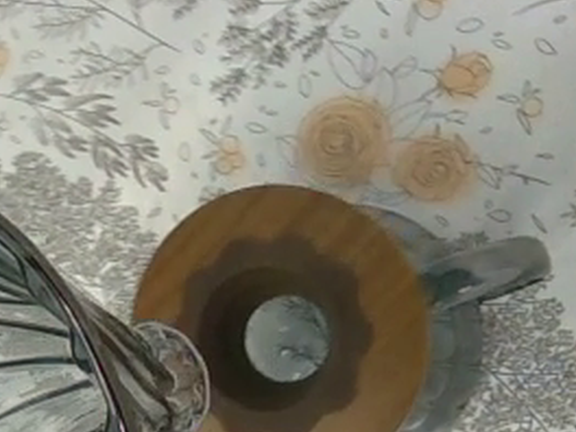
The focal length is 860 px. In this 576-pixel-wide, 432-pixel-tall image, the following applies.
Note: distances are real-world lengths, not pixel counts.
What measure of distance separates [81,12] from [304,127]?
13.5 cm

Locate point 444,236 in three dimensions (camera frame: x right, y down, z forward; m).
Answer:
(0.063, 0.010, 0.372)

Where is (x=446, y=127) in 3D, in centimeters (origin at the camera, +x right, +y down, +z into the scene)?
(6.3, -3.5, 37.7)

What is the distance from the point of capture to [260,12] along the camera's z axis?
0.409 metres

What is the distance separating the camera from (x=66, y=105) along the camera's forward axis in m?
0.435

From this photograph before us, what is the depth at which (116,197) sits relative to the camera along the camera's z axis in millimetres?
420

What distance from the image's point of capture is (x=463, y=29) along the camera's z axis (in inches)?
14.98

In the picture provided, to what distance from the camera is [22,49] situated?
1.466 ft

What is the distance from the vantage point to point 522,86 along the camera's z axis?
1.215ft

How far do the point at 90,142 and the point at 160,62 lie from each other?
52 millimetres

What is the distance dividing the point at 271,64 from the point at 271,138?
34 millimetres

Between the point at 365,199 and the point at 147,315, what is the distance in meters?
0.129

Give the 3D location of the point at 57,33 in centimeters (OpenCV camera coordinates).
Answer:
(-11.8, -9.3, 44.1)

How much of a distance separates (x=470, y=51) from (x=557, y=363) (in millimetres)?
131

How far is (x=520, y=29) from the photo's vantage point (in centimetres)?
37.4

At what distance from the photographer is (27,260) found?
13.6 centimetres

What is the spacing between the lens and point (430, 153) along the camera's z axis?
14.87 inches

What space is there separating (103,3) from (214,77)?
74 millimetres
